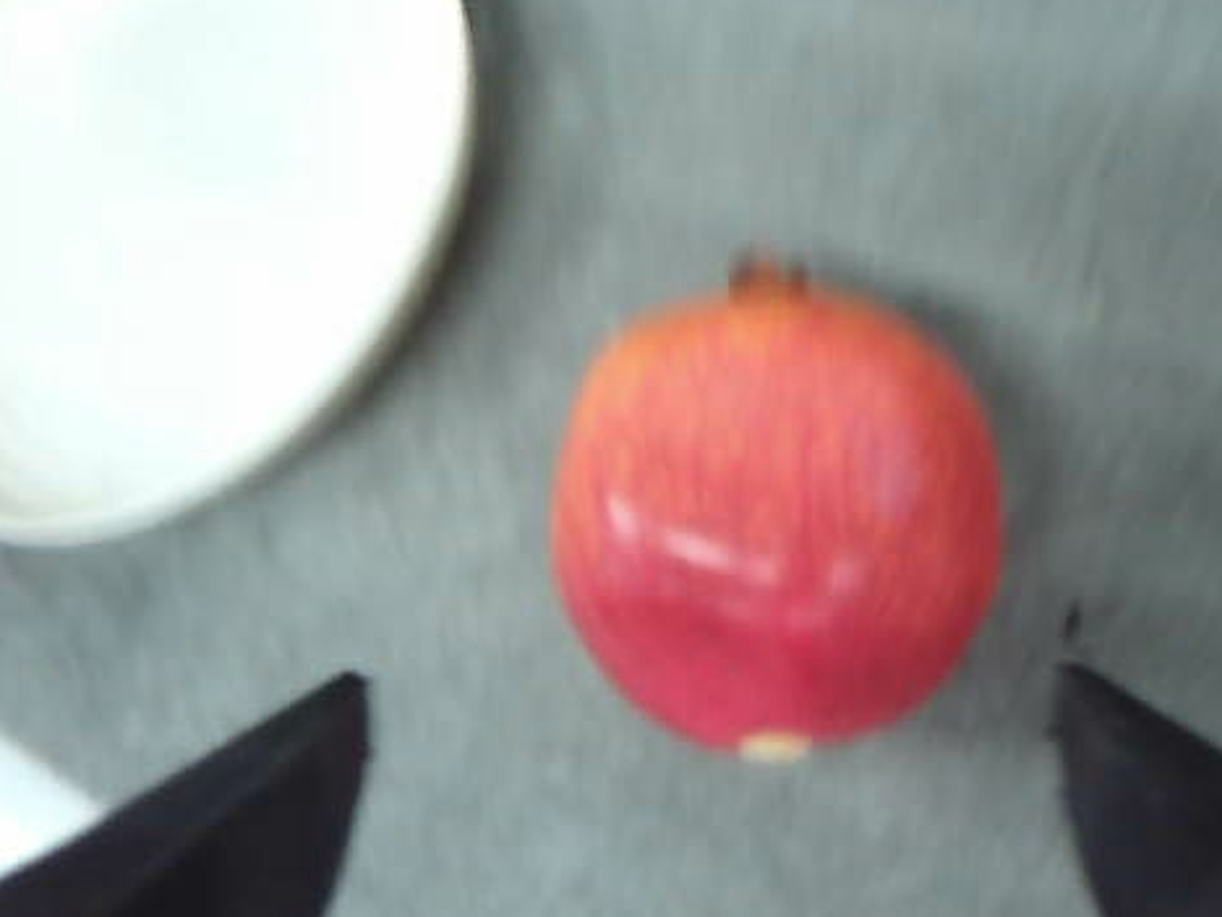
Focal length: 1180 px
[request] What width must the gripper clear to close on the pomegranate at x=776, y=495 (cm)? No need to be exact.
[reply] 7 cm
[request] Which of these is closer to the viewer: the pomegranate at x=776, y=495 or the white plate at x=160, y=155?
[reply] the pomegranate
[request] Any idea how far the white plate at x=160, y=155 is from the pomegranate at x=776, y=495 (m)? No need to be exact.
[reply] 0.24 m
